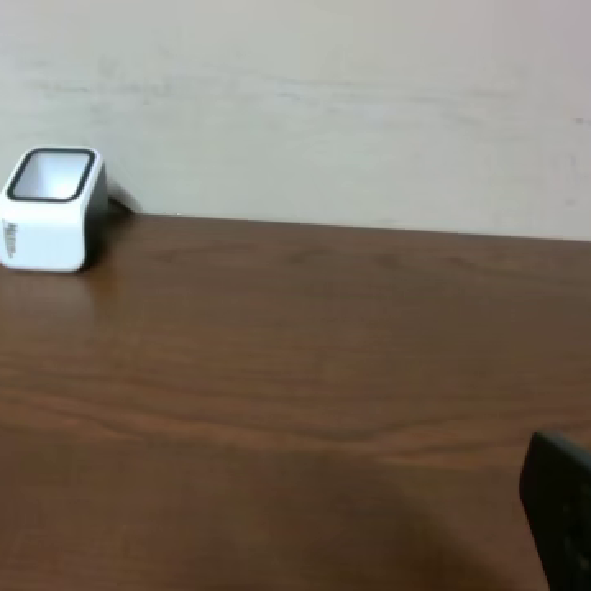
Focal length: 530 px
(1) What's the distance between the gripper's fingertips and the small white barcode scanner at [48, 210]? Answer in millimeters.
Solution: 431
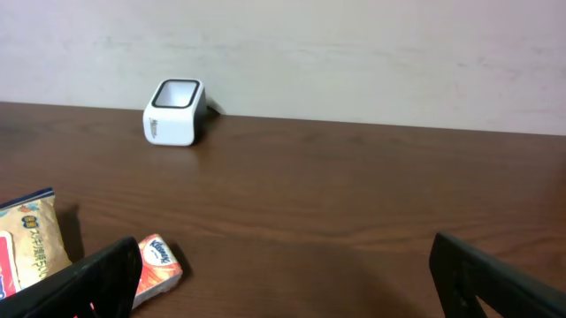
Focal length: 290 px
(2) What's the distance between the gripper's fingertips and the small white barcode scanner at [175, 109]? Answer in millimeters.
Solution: 435
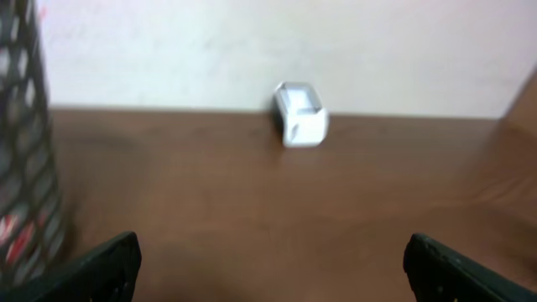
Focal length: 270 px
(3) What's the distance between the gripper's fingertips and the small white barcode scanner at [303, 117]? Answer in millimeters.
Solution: 442
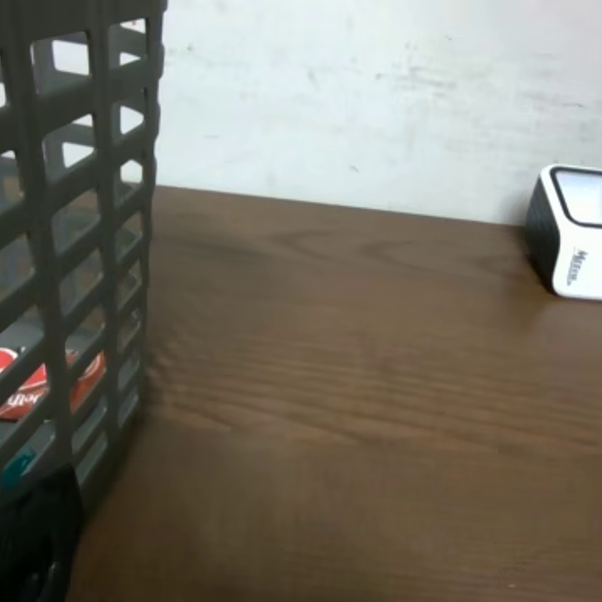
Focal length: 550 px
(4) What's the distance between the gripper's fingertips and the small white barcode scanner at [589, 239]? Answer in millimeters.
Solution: 442
